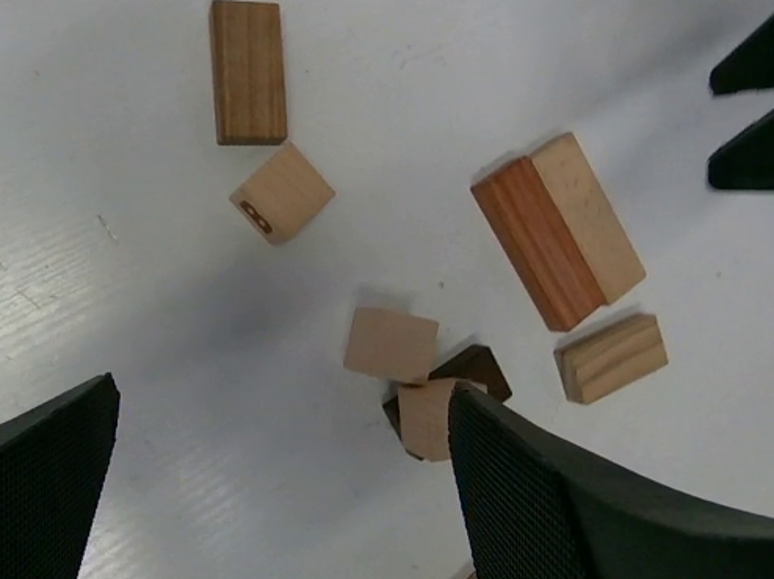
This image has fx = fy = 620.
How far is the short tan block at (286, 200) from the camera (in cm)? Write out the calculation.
Physical size ≈ 3.0 cm
Endpoints: (258, 169), (308, 223)
Size in the image = √((308 - 258)² + (223 - 169)²) = 74 px
Depth = focal length · physical size / size in the image = 620 · 3.0 / 74 = 25.1 cm
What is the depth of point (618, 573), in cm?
6.8
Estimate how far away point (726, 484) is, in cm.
36.3
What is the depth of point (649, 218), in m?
0.343
